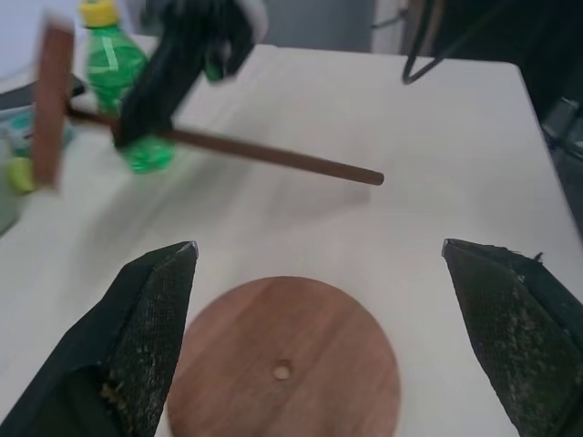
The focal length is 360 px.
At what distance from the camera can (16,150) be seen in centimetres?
40.1

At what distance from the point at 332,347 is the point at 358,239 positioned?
0.335 ft

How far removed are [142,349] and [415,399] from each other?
0.190 m

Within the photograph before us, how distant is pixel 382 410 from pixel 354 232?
14.3cm

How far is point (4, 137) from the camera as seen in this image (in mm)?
417

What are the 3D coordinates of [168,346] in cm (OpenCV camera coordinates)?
(-2.7, 2.8, 7.9)

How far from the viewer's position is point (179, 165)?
0.387m

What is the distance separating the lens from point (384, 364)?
214 mm

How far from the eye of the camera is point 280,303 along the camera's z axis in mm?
246

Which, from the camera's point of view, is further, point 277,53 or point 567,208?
point 277,53

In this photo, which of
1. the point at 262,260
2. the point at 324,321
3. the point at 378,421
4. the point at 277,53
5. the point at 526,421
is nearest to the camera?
the point at 526,421

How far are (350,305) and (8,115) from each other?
46.9 centimetres

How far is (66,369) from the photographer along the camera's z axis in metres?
0.055

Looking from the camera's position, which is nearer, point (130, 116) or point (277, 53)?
point (130, 116)

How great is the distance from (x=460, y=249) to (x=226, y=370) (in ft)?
0.550

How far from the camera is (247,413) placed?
0.644ft

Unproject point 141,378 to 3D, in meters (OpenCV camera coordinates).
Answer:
(-0.028, 0.029, 0.065)

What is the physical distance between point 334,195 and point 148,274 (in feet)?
0.900

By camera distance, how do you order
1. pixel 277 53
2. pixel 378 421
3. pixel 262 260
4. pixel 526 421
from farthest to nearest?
pixel 277 53, pixel 262 260, pixel 378 421, pixel 526 421

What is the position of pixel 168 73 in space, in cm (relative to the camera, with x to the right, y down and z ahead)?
(-7.3, -8.8, 21.4)

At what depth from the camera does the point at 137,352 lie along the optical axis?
0.211ft

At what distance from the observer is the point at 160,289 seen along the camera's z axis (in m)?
0.076

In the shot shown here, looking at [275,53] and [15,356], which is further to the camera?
[275,53]
